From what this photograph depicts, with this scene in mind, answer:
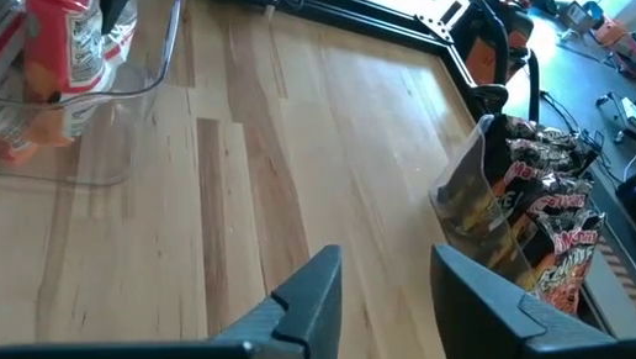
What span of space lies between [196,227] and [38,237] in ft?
0.329

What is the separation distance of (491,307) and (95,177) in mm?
323

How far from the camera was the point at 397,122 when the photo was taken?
51.9 centimetres

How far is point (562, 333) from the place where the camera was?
0.056 m

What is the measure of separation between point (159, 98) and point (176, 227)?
13.9 cm

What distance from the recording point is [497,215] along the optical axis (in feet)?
1.242

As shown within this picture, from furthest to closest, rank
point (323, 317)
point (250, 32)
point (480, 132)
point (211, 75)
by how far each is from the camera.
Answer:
point (250, 32), point (211, 75), point (480, 132), point (323, 317)

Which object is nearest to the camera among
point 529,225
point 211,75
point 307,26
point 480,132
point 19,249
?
point 19,249

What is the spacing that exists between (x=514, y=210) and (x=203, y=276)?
28.5 cm

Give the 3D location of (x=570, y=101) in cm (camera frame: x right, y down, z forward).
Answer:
(211.4, -65.5, 318.3)

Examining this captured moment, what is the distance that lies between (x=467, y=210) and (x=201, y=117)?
28.7 cm

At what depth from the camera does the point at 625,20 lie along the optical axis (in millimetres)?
4408

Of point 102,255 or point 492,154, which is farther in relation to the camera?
point 492,154

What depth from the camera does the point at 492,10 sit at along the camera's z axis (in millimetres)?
1968

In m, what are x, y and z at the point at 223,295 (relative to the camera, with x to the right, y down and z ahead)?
(-0.069, 0.086, 0.302)

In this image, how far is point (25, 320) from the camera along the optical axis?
0.250 meters

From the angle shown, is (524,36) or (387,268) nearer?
(387,268)

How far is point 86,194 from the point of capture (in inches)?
12.19

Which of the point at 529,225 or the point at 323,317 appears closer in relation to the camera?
the point at 323,317

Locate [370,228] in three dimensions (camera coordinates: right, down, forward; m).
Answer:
(0.053, 0.049, 0.394)

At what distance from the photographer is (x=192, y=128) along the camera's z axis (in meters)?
0.385

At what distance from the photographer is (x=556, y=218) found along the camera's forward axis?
35.4cm

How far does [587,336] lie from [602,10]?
18.805 feet
